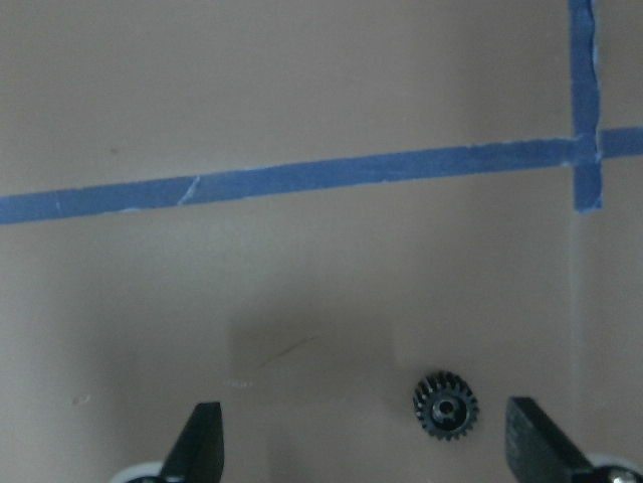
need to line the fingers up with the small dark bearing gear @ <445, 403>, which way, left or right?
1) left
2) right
2

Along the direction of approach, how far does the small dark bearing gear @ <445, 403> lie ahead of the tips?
9mm.

